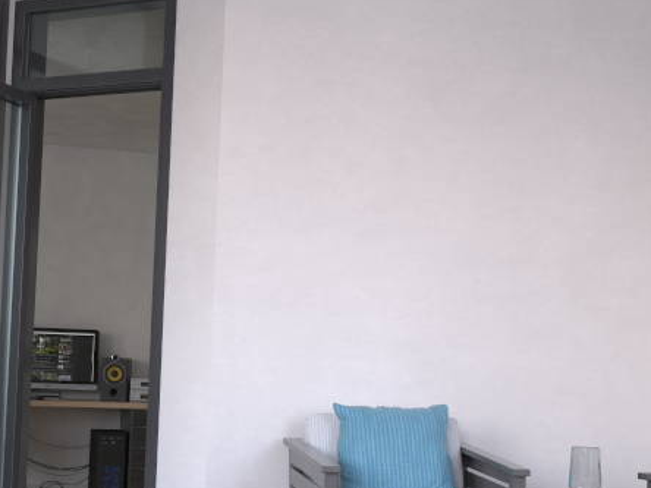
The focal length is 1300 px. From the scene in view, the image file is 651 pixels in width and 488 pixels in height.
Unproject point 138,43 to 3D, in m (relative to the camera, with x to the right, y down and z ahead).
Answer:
(-0.82, -0.88, 5.80)

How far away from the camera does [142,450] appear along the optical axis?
31.3 feet

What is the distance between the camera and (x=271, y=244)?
18.2ft

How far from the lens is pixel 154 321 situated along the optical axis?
5.58m

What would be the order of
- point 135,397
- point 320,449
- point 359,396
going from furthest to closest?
point 135,397
point 359,396
point 320,449

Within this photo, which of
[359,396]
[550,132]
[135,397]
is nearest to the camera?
[359,396]

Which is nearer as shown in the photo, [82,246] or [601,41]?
[601,41]

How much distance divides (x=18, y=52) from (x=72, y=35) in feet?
0.97

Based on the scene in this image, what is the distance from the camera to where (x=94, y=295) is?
1012 cm

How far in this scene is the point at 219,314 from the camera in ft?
17.9

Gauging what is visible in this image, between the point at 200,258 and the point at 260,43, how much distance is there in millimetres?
959

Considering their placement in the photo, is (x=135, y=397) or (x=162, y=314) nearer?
(x=162, y=314)

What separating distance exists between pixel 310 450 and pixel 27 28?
8.09ft

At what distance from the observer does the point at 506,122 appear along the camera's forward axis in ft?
19.4

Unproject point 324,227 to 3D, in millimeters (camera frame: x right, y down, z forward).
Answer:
(-3, -68, 5621)

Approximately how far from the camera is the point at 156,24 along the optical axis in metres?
5.76

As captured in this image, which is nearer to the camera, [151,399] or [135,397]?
[151,399]

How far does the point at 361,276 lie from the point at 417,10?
1.22m

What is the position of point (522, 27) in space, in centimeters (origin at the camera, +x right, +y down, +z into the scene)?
(90, -99, 598)

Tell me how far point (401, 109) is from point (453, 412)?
1363mm

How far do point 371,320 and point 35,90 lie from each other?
6.16 ft

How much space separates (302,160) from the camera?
5.62m

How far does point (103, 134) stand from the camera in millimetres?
9550
